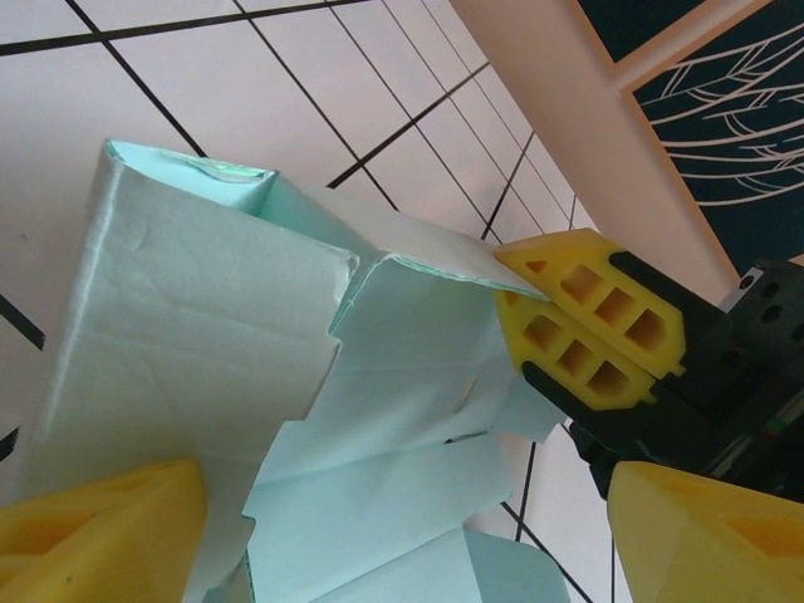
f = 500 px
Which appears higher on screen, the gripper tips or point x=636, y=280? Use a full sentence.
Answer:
Point x=636, y=280 is higher in the picture.
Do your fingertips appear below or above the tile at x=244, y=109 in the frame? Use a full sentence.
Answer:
The fingertips appear below the tile at x=244, y=109 in the frame.
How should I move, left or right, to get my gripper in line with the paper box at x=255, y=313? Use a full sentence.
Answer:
Relative to the end effector, the paper box at x=255, y=313 falls on the left.
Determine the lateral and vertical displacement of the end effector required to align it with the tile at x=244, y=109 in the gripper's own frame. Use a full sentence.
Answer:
To center the tile at x=244, y=109 on the tool axis, the gripper moves 7.8 centimetres left and 5.0 centimetres up.
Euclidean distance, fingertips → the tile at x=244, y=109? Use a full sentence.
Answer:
The straight-line distance between the gripper tips and the tile at x=244, y=109 is 20.9 centimetres.
